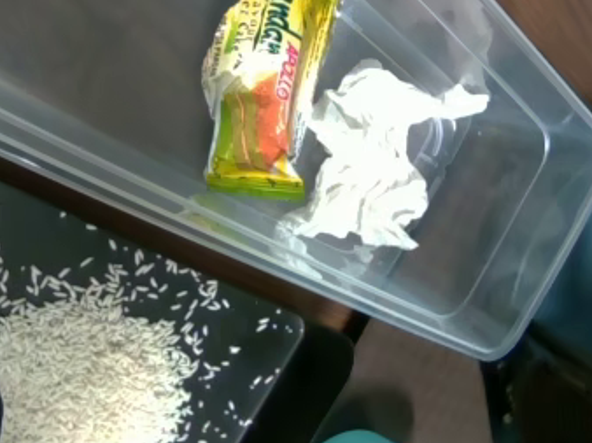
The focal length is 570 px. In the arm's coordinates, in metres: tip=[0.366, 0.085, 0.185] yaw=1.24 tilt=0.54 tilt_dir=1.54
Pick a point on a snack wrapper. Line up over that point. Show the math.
Snack wrapper: pixel (270, 44)
Where the gripper would land: (44, 154)
Offset right in the image ≈ 0.092 m
Offset up in the image ≈ 0.045 m
Image right, in the arm's axes = (cos(yaw), sin(yaw)) = (cos(1.24), sin(1.24)) = (0.325, 0.946)
Image up, in the arm's axes = (-sin(yaw), cos(yaw)) = (-0.946, 0.325)
Move = offset right · image right + offset up · image up = 0.092 · (0.325, 0.946) + 0.045 · (-0.946, 0.325) = (-0.013, 0.102) m
Target = tip + move = (0.366, 0.085) + (-0.013, 0.102) = (0.353, 0.187) m
Length of the move = √((-0.013)² + 0.102²) = 0.103 m
Already lined up (within 0.02 m)? 0.103 ≥ 0.02, so no
